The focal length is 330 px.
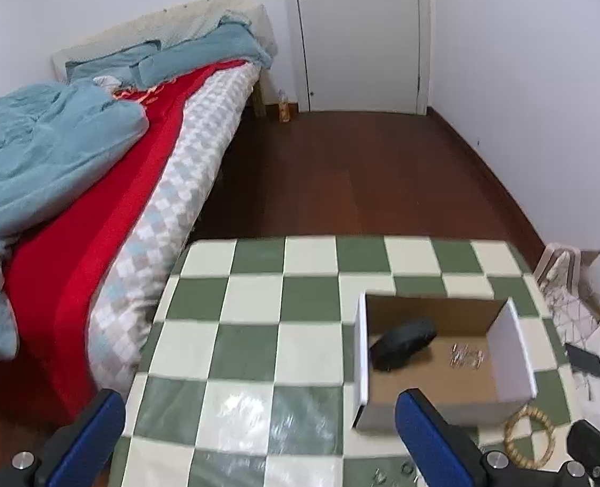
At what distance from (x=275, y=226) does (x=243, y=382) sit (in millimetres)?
953

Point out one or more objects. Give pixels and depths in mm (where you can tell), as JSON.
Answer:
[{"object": "wooden bead bracelet", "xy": [529, 436]}, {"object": "bed", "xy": [55, 221], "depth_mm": 506}, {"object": "thin silver chain", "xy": [466, 357]}, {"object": "open cardboard box", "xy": [517, 348], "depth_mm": 277}, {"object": "black band", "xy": [403, 341]}, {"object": "green-and-white checked table", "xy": [257, 470], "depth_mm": 256}]

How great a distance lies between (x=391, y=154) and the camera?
1701 millimetres

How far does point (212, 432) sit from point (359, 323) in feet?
0.621

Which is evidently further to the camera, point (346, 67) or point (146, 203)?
point (346, 67)

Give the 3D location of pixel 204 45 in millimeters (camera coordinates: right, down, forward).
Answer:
(-516, -1211, 1626)

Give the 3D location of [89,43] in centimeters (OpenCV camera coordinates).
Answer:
(-143.1, -155.7, 167.8)

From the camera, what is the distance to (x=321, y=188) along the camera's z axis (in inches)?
56.96

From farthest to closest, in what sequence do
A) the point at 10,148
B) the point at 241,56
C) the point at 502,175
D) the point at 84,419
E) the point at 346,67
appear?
the point at 346,67 → the point at 241,56 → the point at 502,175 → the point at 10,148 → the point at 84,419

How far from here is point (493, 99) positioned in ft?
4.304

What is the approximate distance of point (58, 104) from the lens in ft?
2.318

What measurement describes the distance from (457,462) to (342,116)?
2.315 m

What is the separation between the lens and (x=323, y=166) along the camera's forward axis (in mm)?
1598

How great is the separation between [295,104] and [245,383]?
7.316 ft

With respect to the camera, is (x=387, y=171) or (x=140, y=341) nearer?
(x=140, y=341)

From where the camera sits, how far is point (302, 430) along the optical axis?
289 mm

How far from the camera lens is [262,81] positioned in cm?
209.1

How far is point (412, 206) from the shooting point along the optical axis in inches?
52.44
